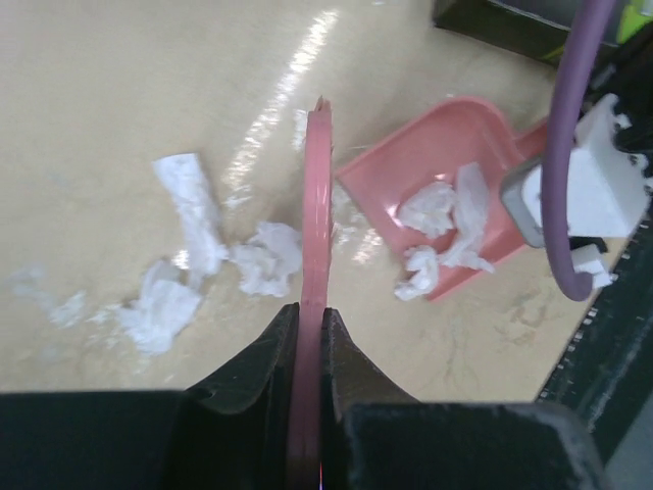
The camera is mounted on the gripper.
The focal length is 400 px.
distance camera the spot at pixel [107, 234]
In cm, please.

30.7 cm.

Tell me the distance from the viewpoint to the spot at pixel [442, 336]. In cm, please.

36.9 cm.

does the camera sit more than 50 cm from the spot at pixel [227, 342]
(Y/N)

N.

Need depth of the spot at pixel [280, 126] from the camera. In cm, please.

31.8 cm.

